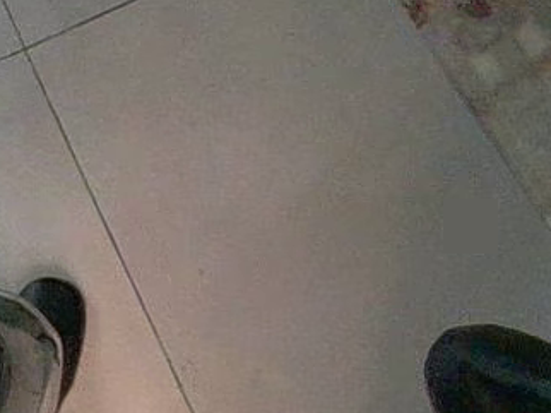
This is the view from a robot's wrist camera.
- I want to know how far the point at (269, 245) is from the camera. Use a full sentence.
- Along the camera's viewing axis, the point at (269, 245) is 63.9 cm out.
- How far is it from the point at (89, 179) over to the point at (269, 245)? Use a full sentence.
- The 3D distance between the point at (89, 179) and the point at (269, 245) comes to 17.4 cm.
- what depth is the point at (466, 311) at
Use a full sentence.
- Relative to the camera, the point at (466, 311) sits at a depth of 67.7 cm.
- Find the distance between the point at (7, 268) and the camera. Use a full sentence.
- The camera's distance to the point at (7, 268) comes out to 59.6 cm.
